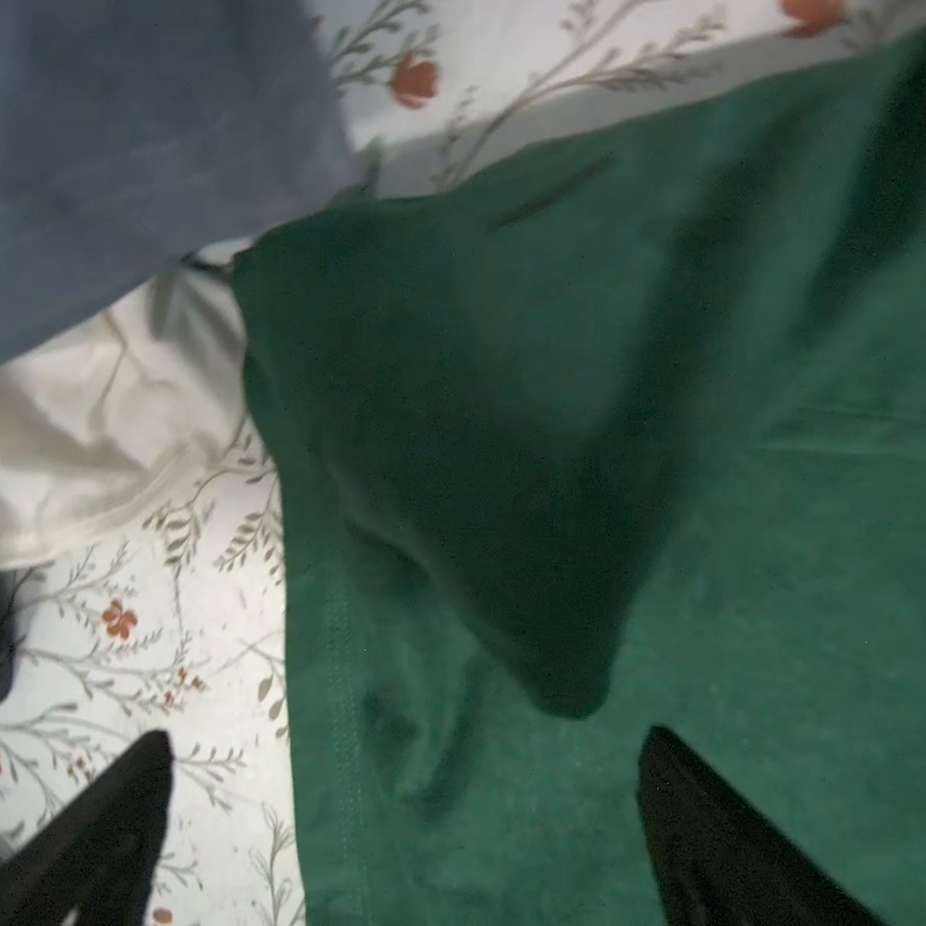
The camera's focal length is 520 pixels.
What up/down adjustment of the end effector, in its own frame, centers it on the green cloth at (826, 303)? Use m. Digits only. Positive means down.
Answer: -0.066
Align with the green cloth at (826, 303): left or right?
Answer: right
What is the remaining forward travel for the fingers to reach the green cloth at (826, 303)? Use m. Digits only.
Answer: 0.055
